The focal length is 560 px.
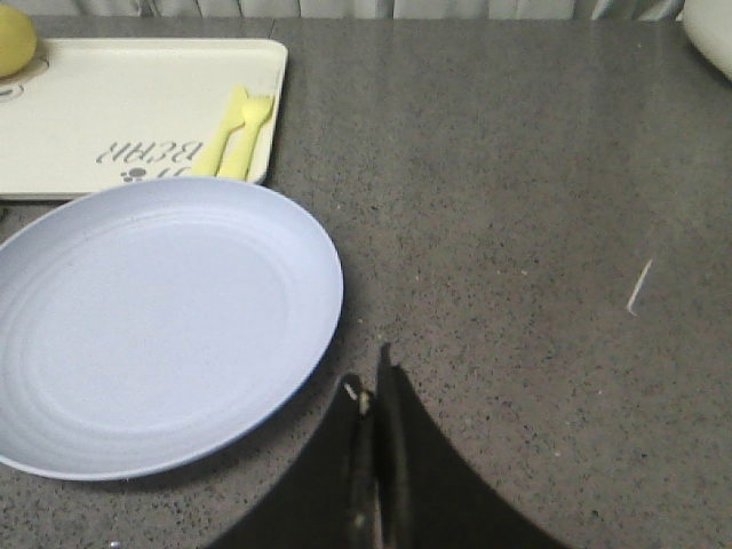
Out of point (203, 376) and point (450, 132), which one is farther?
point (450, 132)

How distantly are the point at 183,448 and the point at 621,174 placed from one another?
0.39 meters

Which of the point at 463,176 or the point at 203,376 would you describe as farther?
the point at 463,176

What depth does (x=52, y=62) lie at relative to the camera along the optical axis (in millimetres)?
587

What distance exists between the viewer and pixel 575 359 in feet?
1.11

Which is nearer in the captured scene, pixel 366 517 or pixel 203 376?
pixel 366 517

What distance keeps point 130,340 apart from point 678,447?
0.32m

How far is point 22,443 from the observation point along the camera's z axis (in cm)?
28.7

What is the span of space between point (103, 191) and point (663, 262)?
0.40 metres

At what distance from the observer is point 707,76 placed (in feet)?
1.92

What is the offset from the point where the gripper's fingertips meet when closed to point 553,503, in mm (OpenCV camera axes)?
(91, 88, 164)

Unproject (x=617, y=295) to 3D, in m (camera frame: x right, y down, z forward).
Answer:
(0.168, 0.023, 0.374)

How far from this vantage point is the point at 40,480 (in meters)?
0.29

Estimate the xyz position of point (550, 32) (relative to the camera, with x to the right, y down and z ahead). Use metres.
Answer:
(0.217, -0.263, 0.653)

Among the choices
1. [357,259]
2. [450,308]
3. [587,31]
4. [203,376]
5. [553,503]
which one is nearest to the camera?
[553,503]

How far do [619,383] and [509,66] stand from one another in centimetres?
38.3

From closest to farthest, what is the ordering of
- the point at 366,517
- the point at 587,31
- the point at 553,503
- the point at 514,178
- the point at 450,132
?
the point at 366,517, the point at 553,503, the point at 514,178, the point at 450,132, the point at 587,31

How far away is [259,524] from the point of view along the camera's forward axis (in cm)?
6.6

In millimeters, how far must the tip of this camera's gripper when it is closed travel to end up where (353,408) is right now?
22

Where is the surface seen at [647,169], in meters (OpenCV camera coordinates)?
(0.237, -0.076, 0.471)

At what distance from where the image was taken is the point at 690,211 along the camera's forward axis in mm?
435

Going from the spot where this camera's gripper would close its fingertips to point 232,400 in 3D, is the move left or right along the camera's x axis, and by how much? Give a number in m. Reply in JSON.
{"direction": "left", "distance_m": 0.075}

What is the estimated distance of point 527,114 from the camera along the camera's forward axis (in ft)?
1.74

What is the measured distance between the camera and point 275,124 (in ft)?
1.64

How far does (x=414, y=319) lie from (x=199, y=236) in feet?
0.54

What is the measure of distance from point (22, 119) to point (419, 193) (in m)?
0.36

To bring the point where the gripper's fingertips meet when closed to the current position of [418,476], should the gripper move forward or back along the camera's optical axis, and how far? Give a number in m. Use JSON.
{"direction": "back", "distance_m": 0.041}
